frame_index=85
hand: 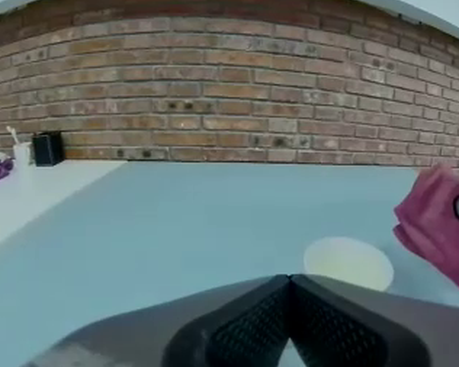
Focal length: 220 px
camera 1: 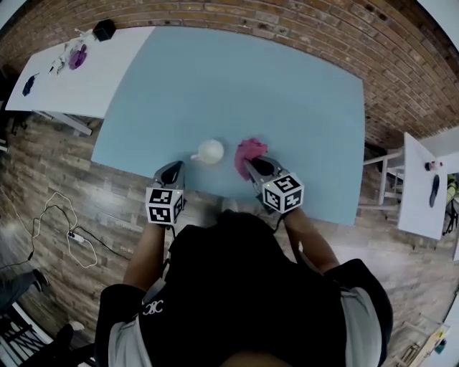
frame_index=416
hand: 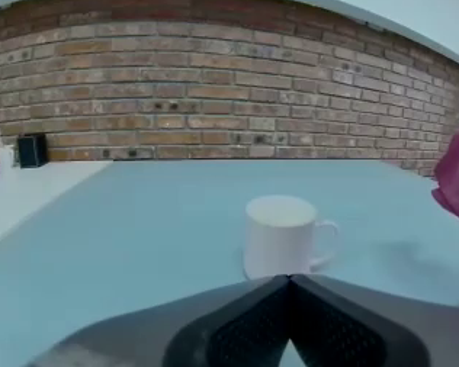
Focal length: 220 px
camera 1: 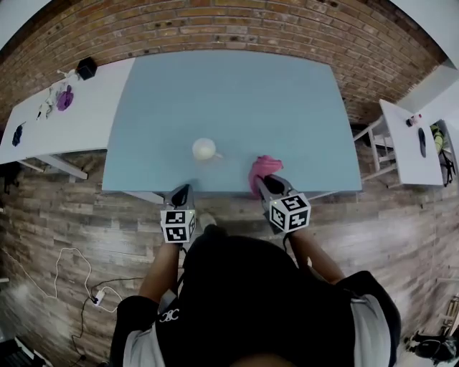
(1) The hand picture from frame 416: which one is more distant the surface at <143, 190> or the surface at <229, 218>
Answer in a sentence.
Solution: Checking the surface at <143, 190> against the surface at <229, 218>, the farther from the camera turns out to be the surface at <143, 190>.
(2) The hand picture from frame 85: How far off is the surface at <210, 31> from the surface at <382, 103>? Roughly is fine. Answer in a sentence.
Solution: The distance from the surface at <382, 103> to the surface at <210, 31> is 686 mm.
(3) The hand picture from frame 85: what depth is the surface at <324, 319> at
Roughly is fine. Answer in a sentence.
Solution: The surface at <324, 319> lies at roughly 79 mm from the camera.
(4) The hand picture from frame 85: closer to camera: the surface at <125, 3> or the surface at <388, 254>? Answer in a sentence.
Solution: Comparing how far the surface at <125, 3> and the surface at <388, 254> are from the camera, the nearer is the surface at <388, 254>.
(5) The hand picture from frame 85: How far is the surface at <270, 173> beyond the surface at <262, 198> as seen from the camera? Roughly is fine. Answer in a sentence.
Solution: The surface at <270, 173> is farther from the camera than the surface at <262, 198> by 167 mm.
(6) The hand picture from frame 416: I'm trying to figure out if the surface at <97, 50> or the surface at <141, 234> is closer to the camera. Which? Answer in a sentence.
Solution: Of the surface at <97, 50> and the surface at <141, 234>, the one in front from the camera's view is the surface at <141, 234>.
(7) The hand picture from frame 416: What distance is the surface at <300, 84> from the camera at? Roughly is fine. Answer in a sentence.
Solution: The surface at <300, 84> appears at a camera distance of 764 mm.
